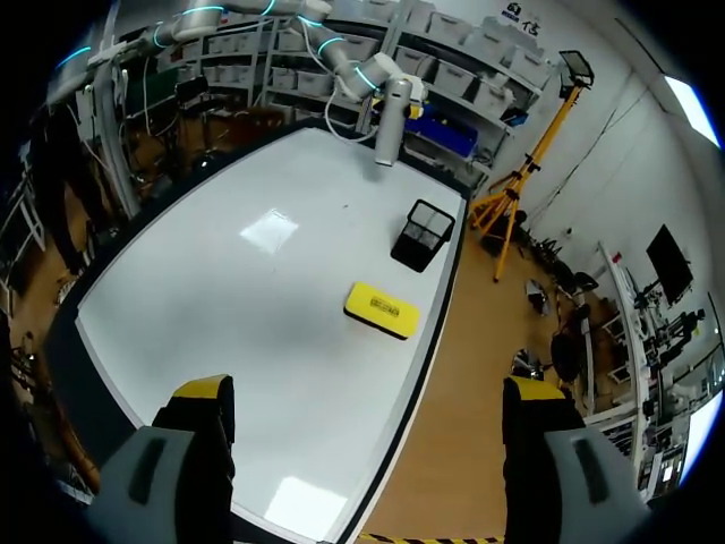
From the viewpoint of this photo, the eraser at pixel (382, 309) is 34.8 cm away.
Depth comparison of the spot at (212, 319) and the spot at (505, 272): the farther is the spot at (505, 272).
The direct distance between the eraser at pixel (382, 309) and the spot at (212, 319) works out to 25.4 cm.
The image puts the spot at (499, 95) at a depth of 117.0 cm.
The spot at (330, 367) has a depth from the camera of 30.4 cm.
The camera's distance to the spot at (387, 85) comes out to 33.5 cm.
